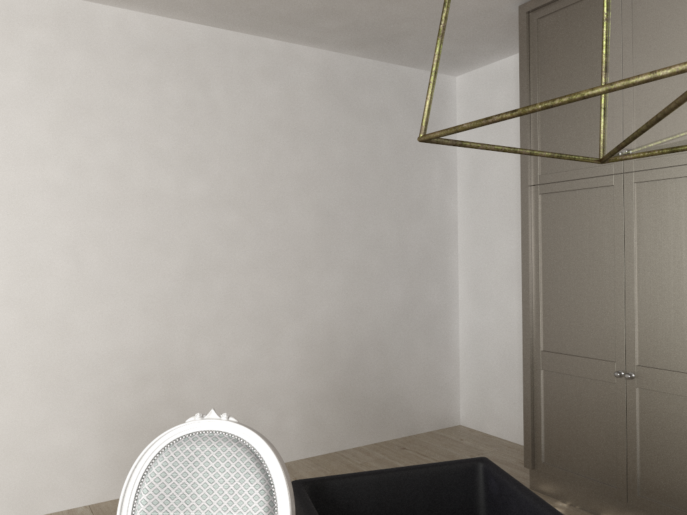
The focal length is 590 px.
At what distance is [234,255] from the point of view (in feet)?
10.5

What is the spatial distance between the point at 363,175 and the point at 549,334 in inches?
57.9

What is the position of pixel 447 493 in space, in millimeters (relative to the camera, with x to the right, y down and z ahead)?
(279, 632, 1589)

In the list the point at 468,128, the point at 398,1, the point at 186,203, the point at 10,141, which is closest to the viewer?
the point at 468,128

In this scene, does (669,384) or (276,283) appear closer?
(669,384)

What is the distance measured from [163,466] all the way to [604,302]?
2.03 metres

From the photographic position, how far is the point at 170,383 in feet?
9.85

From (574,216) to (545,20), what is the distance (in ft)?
3.11

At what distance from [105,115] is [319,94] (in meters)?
1.21

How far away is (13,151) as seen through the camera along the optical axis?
264 centimetres

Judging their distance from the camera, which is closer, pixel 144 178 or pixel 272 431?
pixel 144 178

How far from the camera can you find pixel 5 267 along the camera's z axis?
262 cm

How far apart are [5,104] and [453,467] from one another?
2.40 meters

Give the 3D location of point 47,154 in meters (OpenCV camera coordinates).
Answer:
(-1.35, -0.47, 2.71)

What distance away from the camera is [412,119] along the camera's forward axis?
3.85 meters

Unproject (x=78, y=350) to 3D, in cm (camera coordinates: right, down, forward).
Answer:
(-124, 43, 278)

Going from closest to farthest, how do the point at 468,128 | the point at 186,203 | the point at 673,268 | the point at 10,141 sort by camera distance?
the point at 468,128 → the point at 673,268 → the point at 10,141 → the point at 186,203

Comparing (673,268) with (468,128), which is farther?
(673,268)

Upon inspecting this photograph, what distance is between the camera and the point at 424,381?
3.88m

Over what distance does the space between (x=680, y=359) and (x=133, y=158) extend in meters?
2.57

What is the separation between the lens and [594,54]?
2.59 metres

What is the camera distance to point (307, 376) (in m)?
3.42

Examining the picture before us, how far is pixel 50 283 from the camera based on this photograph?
272 centimetres
